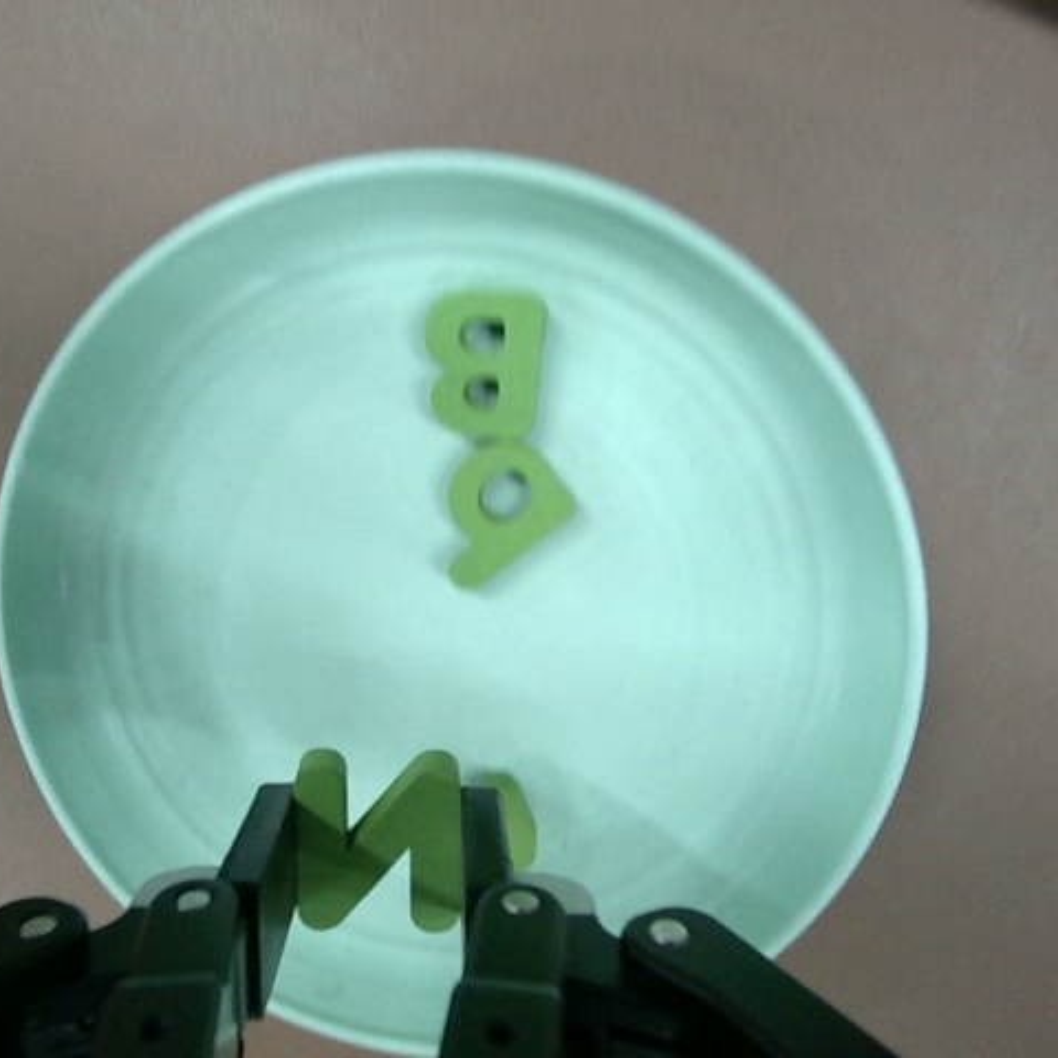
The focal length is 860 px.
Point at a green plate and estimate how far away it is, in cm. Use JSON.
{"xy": [693, 673], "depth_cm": 18.7}
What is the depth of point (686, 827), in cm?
19.3
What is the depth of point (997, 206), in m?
0.17
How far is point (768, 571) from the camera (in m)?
0.18
